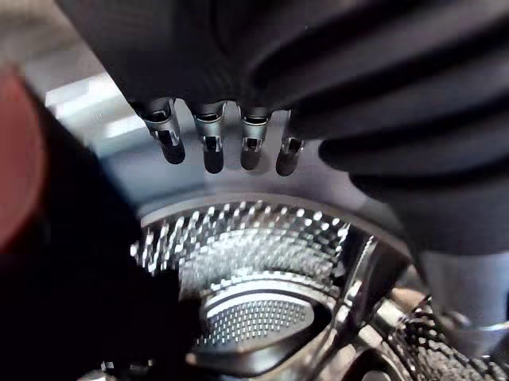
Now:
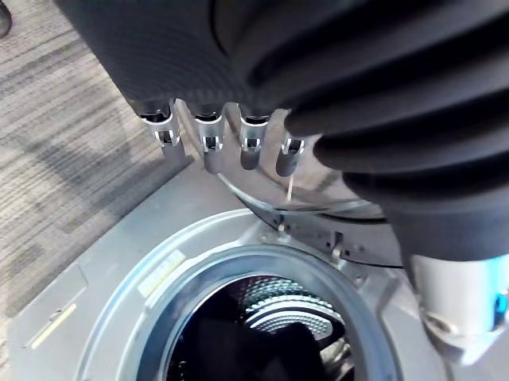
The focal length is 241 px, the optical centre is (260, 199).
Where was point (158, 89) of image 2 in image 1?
on the gripper
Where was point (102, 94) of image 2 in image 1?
out of view
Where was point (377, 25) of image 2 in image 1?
on the gripper
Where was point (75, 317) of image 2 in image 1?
out of view
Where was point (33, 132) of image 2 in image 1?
out of view
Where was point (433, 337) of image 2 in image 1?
on the gripper
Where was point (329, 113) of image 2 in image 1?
on the gripper
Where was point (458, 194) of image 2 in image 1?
on the gripper
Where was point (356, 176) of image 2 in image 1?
on the gripper
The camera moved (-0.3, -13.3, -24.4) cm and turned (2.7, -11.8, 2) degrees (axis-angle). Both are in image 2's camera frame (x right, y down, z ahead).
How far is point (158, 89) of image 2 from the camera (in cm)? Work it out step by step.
Match in image 1: it moves with the camera, so can't triangulate
Depth by eye ≈ 7.9 cm
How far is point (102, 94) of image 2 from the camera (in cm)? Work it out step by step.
Match in image 1: out of view, so can't triangulate
Depth by eye ≈ 49.5 cm
